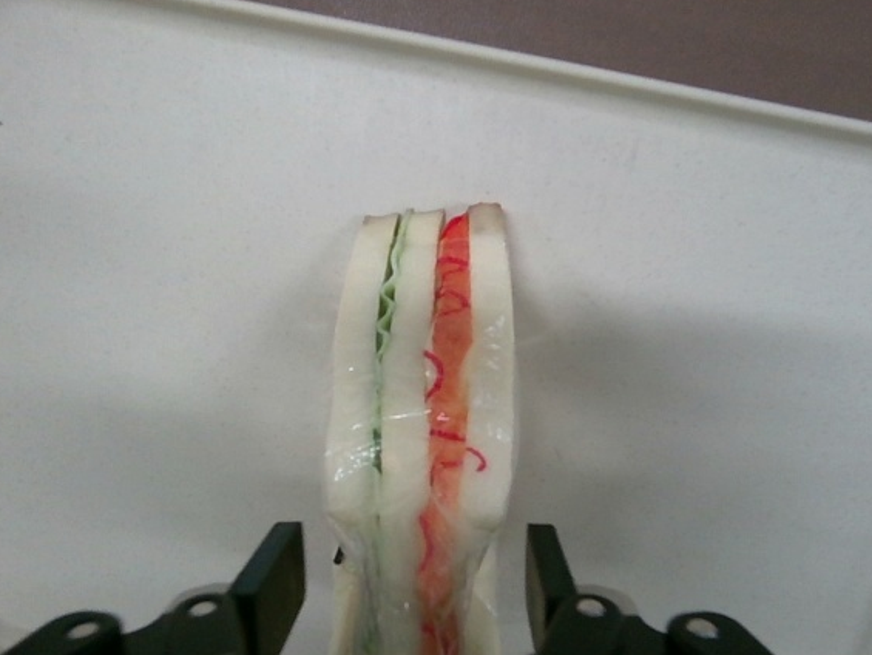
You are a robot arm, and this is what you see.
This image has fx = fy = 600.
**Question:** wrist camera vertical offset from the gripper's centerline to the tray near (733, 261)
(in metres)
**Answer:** Up by 0.077 m.

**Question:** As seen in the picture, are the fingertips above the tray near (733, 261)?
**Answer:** No.

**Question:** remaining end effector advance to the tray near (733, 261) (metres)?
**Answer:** Approximately 0.048 m.

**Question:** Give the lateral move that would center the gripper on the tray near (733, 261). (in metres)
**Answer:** Right by 0.103 m.

